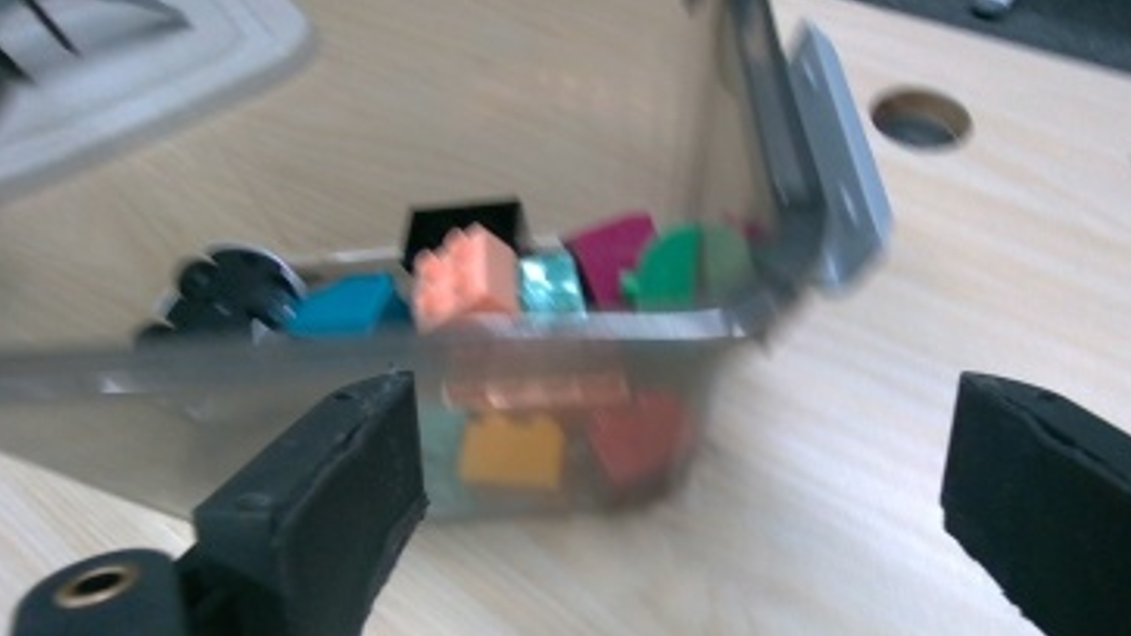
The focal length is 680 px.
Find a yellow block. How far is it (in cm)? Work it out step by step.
Location: (512, 447)
Edges: (462, 452), (562, 452)
Span in the image = 562 - 462 = 100 px
True span ~ 2.7 cm
Depth = focal length * true span / span in the image = 680 * 2.7 / 100 = 18.4 cm
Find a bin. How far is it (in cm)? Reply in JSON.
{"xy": [606, 101], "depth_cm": 36.1}
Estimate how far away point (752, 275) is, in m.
0.128
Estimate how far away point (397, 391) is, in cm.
8.6
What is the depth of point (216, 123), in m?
0.369
